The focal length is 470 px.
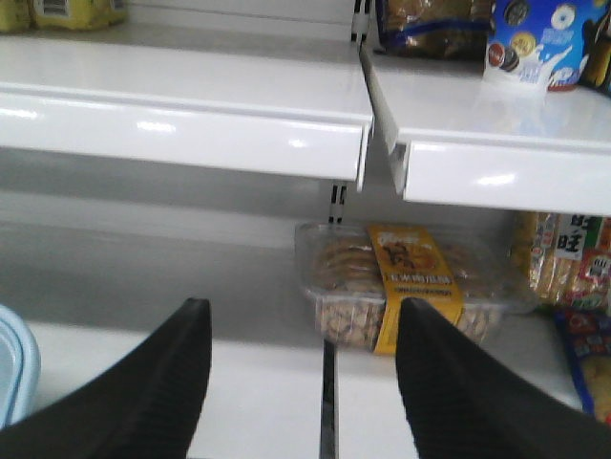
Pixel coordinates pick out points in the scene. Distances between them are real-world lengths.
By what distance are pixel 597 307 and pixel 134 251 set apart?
1.911 feet

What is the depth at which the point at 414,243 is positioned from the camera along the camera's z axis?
0.524 metres

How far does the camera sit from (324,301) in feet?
1.482

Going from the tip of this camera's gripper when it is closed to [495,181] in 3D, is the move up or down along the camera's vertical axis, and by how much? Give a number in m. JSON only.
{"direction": "up", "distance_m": 0.045}

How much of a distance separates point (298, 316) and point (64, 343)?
0.246m

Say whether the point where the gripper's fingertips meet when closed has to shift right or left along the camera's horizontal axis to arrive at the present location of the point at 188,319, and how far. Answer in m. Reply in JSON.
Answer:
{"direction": "left", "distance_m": 0.025}

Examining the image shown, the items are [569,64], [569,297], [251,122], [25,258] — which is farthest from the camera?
[25,258]

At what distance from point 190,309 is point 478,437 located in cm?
6.4

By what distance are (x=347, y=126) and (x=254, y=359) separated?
317 mm

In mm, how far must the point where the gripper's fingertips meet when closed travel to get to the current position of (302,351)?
391

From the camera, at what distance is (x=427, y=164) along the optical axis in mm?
218

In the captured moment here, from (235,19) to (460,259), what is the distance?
0.368 metres

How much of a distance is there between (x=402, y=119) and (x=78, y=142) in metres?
0.168

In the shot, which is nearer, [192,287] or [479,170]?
[479,170]

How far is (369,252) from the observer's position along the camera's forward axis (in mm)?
508

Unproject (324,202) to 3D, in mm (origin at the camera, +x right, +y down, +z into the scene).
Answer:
(28, -16, 638)

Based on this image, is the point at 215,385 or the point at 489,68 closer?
the point at 489,68

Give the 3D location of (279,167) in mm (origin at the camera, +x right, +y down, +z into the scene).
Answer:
(-13, -24, 244)

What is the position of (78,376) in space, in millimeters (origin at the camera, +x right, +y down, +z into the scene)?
(-212, 153, 448)

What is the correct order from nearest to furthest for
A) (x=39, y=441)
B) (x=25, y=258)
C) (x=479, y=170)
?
(x=39, y=441) → (x=479, y=170) → (x=25, y=258)

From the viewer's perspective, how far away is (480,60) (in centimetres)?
44.1

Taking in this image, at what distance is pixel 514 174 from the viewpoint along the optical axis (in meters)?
0.217

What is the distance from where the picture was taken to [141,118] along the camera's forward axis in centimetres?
24.3

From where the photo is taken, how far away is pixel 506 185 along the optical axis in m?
0.218

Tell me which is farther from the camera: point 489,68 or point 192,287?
point 192,287

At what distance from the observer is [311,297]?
0.449m

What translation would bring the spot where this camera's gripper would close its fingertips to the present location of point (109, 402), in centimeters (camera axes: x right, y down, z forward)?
(-2.9, -0.2, -4.9)
